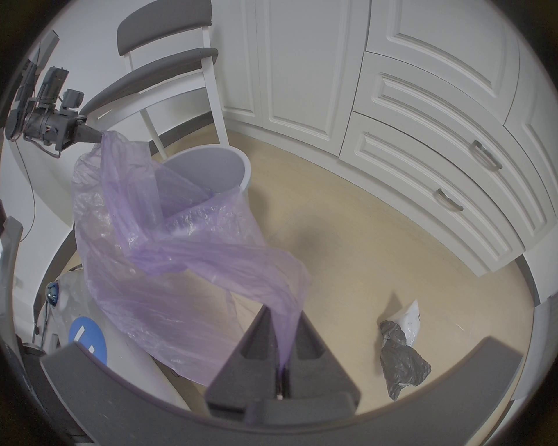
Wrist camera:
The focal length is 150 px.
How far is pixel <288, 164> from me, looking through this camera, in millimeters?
~627 millimeters

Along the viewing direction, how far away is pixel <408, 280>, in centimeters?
~33.9 centimeters

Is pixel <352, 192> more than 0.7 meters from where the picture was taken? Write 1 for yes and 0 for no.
0

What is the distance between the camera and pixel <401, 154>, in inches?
~13.7 inches

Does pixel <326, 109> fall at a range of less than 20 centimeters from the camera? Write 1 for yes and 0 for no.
0

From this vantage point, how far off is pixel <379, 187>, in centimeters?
~47.9 centimeters

